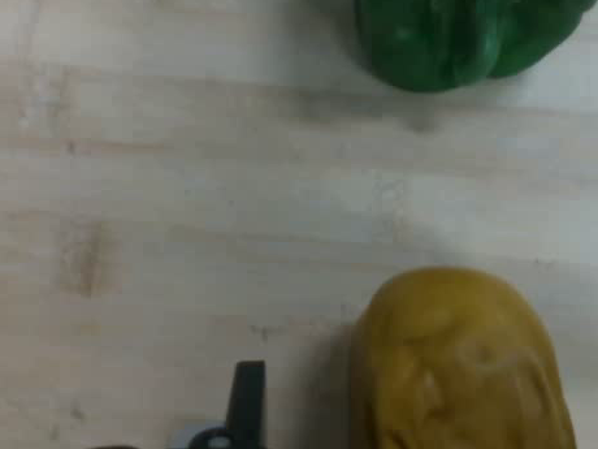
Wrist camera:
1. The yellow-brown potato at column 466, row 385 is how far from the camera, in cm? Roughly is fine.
16 cm
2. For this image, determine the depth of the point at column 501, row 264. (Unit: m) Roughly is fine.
0.23 m
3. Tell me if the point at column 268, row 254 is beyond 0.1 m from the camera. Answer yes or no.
Yes
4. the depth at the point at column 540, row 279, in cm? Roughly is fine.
23 cm
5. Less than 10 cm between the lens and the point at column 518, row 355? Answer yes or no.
No
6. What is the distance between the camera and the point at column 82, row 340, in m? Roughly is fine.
0.23 m
